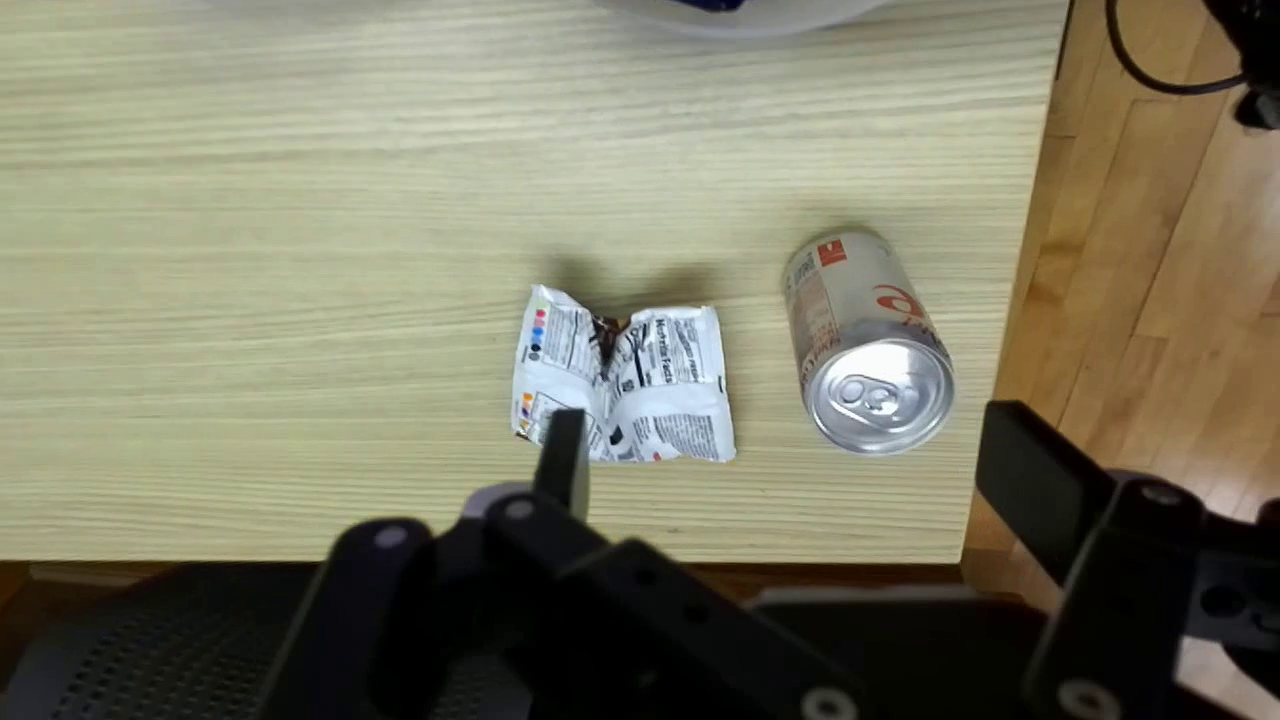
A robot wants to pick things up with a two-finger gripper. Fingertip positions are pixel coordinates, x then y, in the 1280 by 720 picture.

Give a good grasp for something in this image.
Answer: [[776, 382], [962, 325]]

